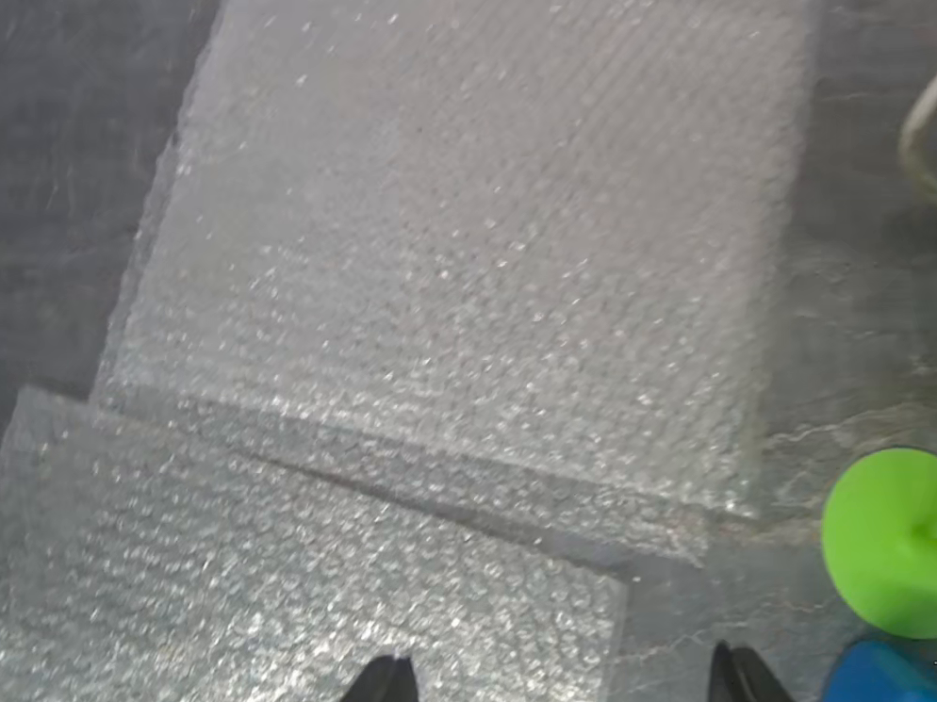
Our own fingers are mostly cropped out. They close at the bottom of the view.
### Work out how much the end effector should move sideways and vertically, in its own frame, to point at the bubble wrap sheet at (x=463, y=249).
left by 5.1 cm and down by 2.0 cm

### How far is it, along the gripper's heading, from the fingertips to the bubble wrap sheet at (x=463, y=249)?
22.6 cm

